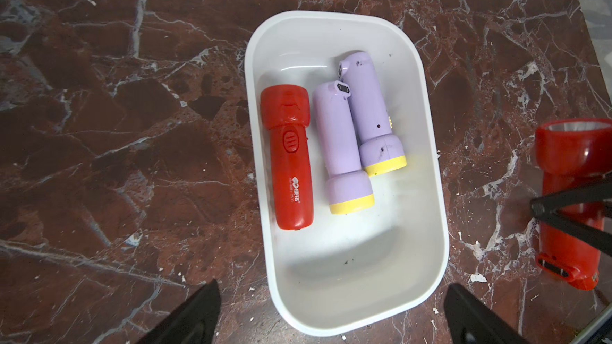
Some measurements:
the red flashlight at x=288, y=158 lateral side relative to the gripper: Left.
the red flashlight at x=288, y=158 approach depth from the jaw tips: 12.4 centimeters.
